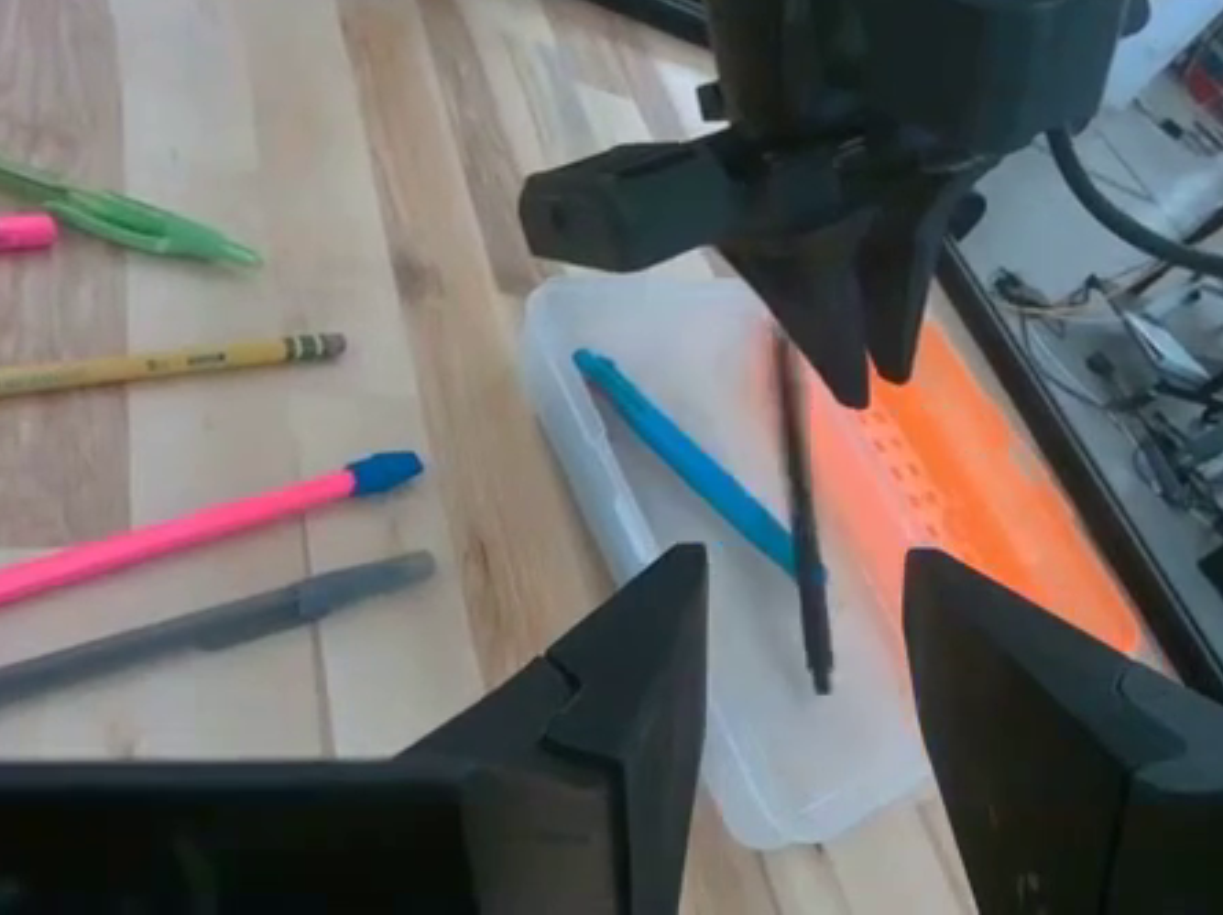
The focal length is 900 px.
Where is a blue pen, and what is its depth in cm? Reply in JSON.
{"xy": [652, 424], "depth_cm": 35.4}
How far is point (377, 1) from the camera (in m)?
0.451
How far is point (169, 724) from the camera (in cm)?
21.3
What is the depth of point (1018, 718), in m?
0.075
